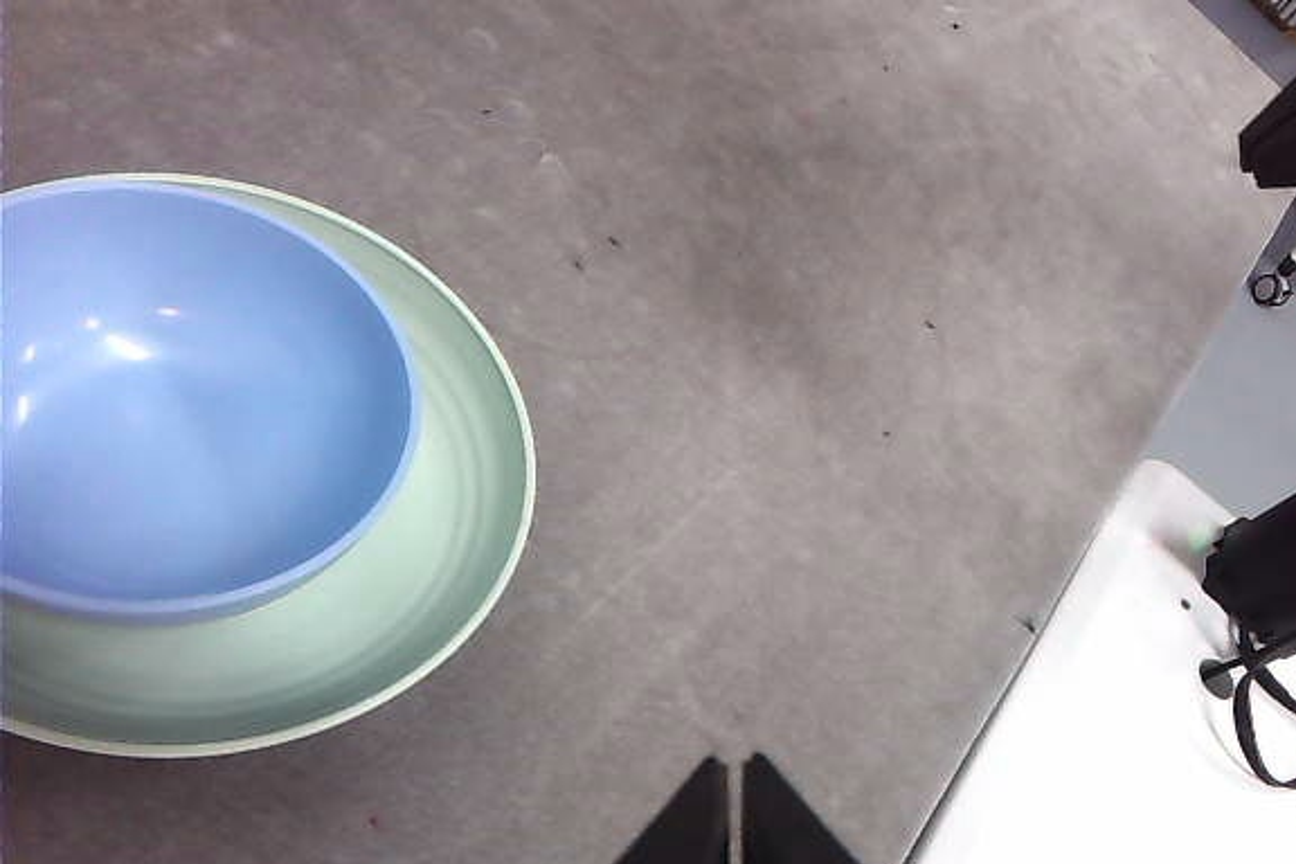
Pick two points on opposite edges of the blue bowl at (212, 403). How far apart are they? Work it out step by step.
True span ~ 12.2 cm
Edges: (209, 196), (209, 615)
Span in pixels = 615 - 196 = 419 px
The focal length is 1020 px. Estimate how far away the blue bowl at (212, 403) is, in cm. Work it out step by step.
Distance from the camera = focal length * true span / span in pixels = 1020 * 12.2 / 419 = 29.7 cm
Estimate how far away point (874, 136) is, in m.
0.566
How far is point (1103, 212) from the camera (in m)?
0.630
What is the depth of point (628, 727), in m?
0.352
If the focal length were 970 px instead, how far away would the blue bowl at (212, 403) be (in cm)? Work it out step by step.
Distance from the camera = focal length * true span / span in pixels = 970 * 12.2 / 419 = 28.2 cm
